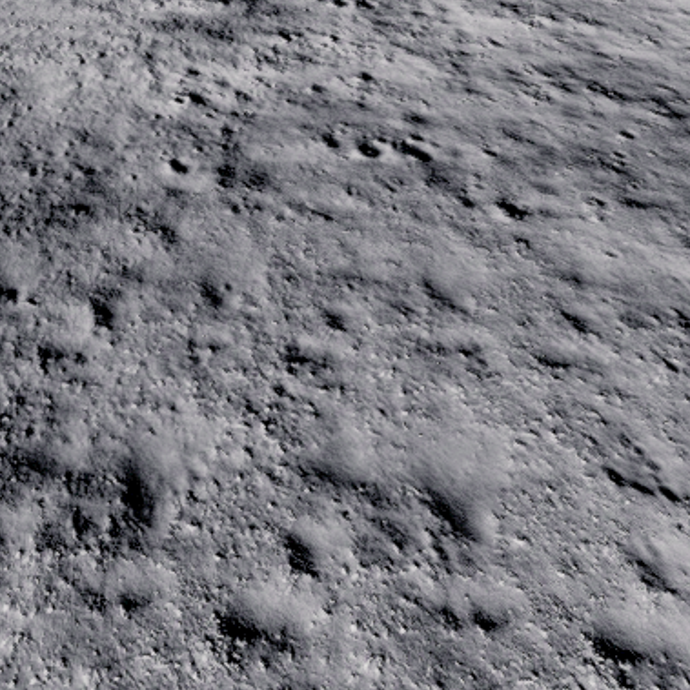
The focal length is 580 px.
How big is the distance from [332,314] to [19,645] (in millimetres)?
6245

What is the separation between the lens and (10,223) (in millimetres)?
12787

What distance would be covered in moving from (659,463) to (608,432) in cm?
73

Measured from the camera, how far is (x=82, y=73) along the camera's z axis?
1850cm

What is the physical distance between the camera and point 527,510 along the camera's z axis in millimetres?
7360

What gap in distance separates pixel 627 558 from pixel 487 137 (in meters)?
10.4

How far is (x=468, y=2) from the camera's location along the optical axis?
21.0 meters

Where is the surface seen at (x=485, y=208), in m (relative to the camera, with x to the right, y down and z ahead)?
(2.92, -2.84, 11.99)

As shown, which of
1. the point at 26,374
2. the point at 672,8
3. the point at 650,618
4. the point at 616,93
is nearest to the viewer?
the point at 650,618

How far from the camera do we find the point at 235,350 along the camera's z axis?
9666mm

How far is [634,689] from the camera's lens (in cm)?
594

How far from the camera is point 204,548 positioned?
7333mm

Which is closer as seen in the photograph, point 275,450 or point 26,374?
point 275,450

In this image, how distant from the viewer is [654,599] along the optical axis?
6511mm

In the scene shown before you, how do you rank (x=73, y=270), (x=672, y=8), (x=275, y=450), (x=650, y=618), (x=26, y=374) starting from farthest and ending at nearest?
(x=672, y=8)
(x=73, y=270)
(x=26, y=374)
(x=275, y=450)
(x=650, y=618)

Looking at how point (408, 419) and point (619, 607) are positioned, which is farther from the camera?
point (408, 419)

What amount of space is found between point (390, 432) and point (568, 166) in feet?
26.9

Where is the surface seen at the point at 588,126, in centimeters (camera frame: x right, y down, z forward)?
(600, -537, 1409)

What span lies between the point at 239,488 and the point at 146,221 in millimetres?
7074

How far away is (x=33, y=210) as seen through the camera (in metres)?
13.1

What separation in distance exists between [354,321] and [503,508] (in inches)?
158

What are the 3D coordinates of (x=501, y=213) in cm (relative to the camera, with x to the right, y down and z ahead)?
(322, -269, 1182)

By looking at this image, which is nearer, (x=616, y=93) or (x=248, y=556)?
(x=248, y=556)
